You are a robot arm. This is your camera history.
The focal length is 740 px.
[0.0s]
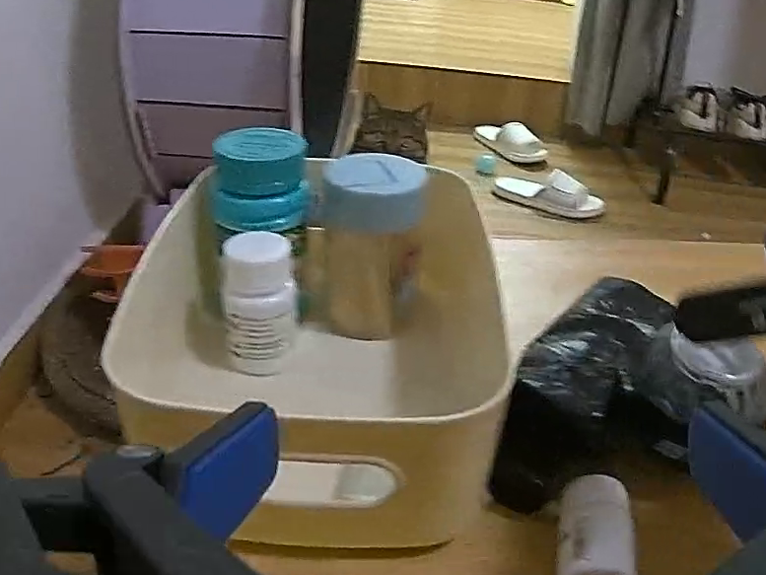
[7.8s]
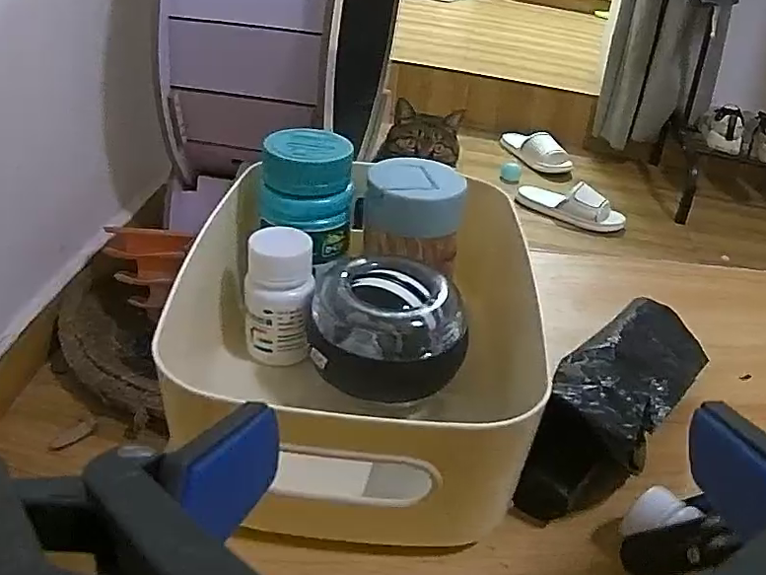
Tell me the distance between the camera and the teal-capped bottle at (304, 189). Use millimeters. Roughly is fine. 332
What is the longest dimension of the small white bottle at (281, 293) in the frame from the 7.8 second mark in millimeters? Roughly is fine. 65
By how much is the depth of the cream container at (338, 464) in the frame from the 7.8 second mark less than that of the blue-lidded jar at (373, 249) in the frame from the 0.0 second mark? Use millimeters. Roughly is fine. 98
